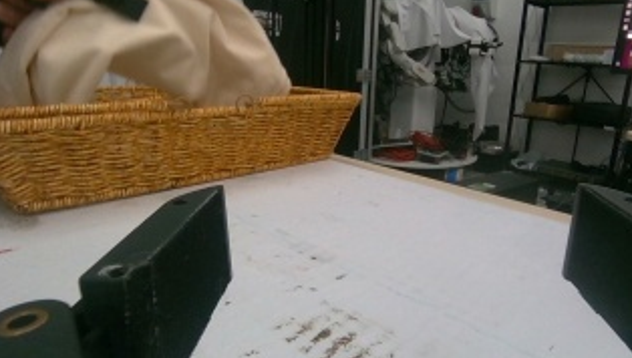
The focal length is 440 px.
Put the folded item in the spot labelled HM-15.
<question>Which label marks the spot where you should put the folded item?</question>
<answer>HM-15</answer>
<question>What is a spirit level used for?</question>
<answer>A spirit level is used to check whether a surface is perfectly horizontal or vertical.</answer>
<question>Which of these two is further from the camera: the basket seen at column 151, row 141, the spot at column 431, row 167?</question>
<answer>The spot at column 431, row 167.</answer>
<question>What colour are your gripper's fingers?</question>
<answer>Black</answer>
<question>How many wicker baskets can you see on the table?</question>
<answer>There is one wicker basket on the table.</answer>
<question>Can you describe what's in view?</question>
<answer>A wicker basket with beige cloth in it sits on a marked white tabletop in front of your gripper, with shelves and draped white material in the background.</answer>
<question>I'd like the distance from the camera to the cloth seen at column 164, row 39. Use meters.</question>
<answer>Approximately 0.404 m.</answer>
